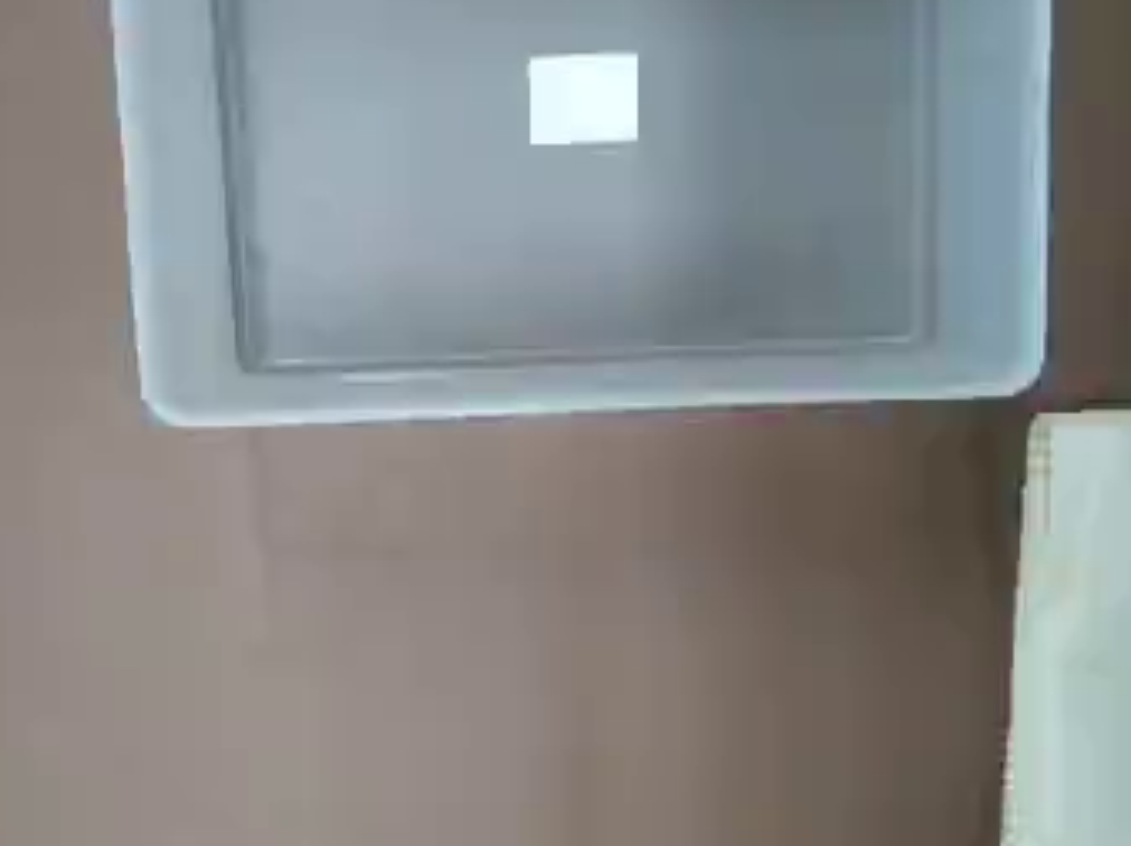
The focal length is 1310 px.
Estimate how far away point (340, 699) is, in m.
0.588
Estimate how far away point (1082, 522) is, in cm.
56.3
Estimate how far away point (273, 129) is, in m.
0.553
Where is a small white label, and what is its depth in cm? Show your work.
Pixel: (578, 92)
Endpoints: (532, 101), (636, 96)
Apparent size = sqrt((636 - 532)^2 + (101 - 96)^2) = 104 px
Physical size: about 4.4 cm
Depth = focal length * physical size / apparent size = 1310 * 4.4 / 104 = 55.4 cm
